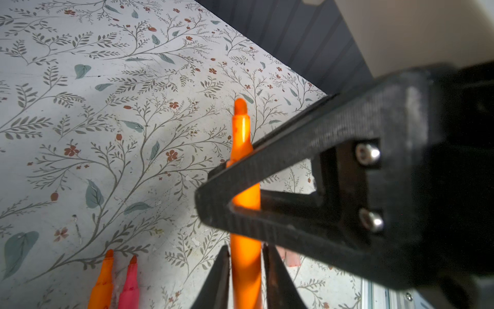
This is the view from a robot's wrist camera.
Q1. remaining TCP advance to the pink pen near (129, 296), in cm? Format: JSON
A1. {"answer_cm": 2}

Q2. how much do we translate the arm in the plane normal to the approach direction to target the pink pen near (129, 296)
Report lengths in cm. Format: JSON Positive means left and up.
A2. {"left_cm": 10, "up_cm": -8}

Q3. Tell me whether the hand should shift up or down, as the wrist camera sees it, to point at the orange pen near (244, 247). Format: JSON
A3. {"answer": "up"}

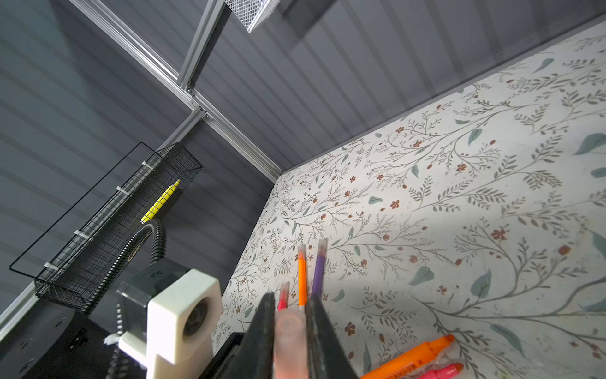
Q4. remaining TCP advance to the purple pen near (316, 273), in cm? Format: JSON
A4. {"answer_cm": 22}

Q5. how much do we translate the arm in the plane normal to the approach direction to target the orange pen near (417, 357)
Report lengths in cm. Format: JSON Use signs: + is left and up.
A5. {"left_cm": -13, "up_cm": -17}

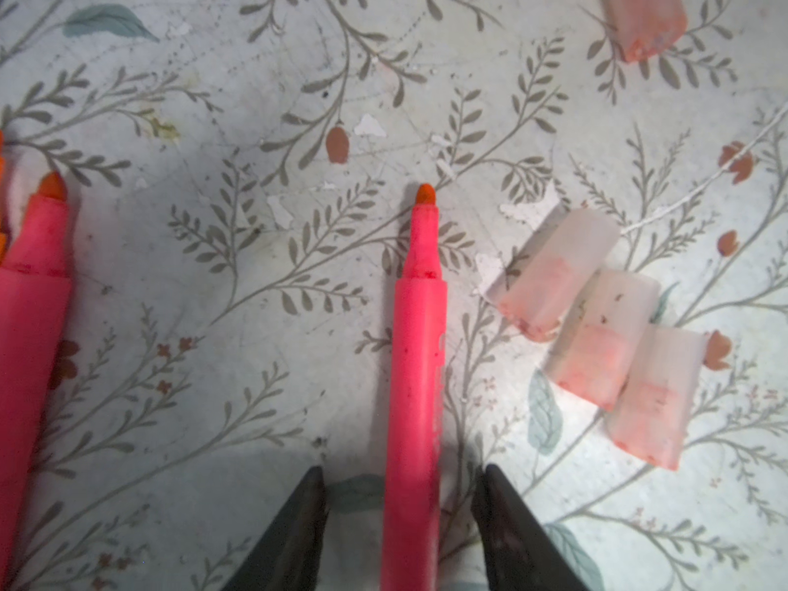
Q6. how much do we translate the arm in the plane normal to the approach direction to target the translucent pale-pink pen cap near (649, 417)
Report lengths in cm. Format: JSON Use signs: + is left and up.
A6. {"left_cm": -7, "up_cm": 2}

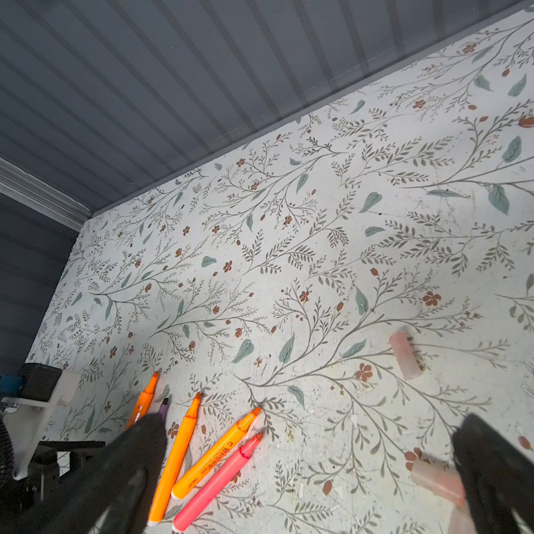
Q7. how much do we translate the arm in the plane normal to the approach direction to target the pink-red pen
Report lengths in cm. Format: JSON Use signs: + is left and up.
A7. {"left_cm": 7, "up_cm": -20}

